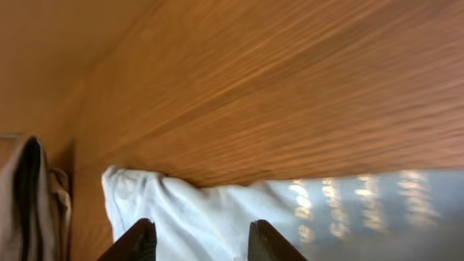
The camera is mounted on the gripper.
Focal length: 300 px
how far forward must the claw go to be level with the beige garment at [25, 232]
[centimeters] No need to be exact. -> 23 cm
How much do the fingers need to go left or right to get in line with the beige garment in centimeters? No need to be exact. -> left 24 cm
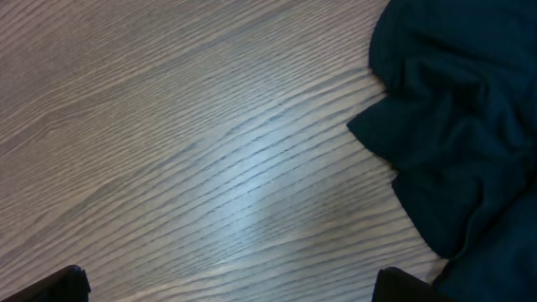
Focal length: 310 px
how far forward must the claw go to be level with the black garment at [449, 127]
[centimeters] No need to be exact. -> 16 cm
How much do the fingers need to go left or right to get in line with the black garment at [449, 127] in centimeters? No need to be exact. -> right 17 cm
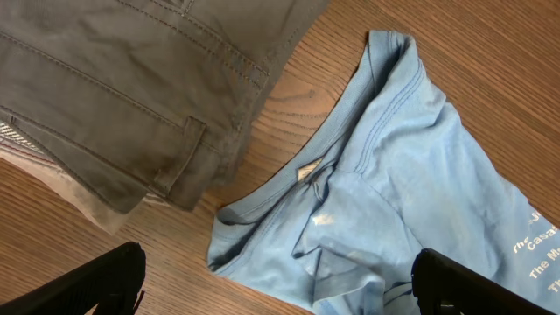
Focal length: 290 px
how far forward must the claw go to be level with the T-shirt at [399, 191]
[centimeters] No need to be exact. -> 14 cm
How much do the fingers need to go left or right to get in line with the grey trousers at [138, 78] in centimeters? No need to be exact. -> left 8 cm
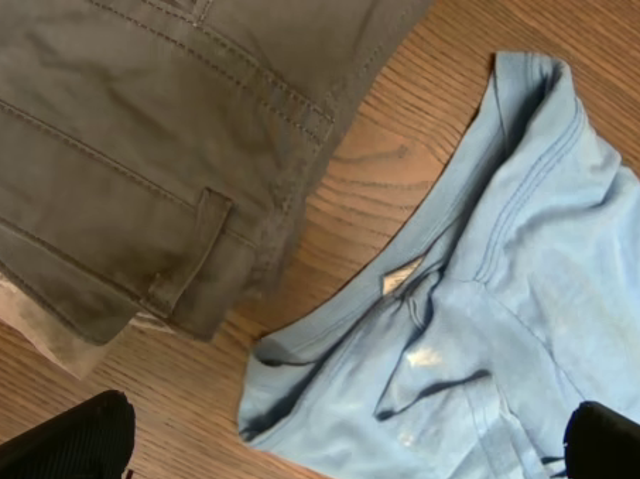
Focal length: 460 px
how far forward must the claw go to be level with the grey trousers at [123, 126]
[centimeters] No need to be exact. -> 9 cm
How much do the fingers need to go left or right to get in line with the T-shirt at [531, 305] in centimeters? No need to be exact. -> right 10 cm
